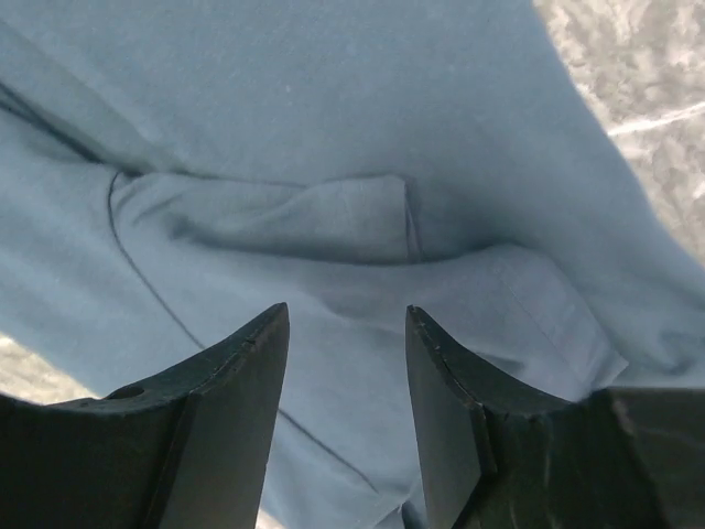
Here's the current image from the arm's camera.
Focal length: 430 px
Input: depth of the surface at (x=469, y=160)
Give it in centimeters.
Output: Maybe 16.9 centimeters.
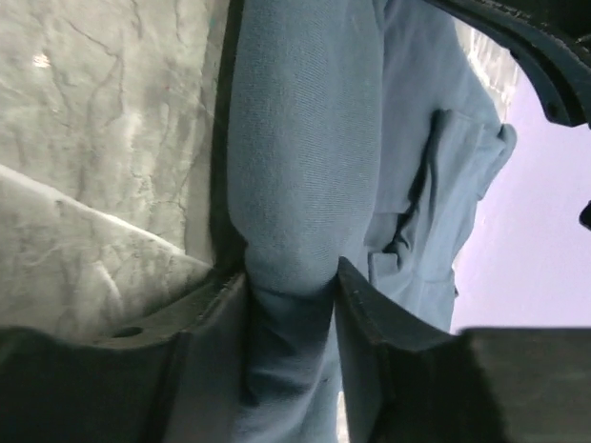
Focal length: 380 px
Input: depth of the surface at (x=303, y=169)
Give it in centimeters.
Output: Maybe 11.3 centimeters.
